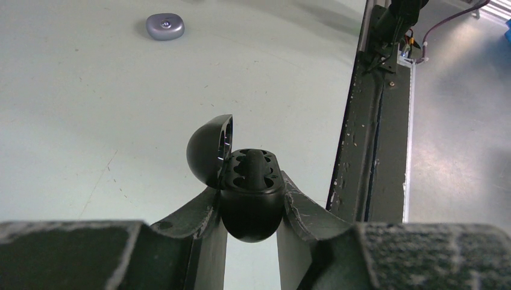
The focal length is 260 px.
the black charging case seen at <251, 205> z distance from camera (cm):
9.0
